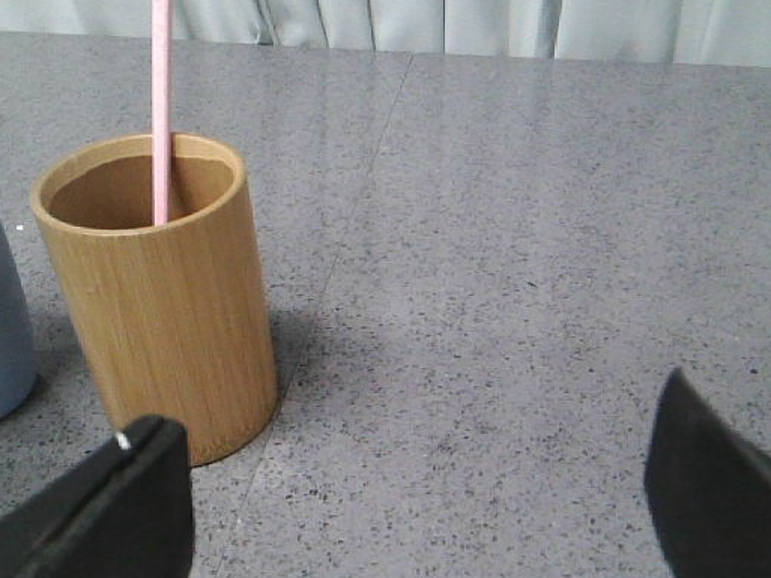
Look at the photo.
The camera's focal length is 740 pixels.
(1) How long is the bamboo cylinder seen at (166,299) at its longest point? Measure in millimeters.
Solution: 150
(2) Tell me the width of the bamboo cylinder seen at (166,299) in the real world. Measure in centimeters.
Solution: 7.6
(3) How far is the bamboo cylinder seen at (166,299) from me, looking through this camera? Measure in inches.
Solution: 11.2
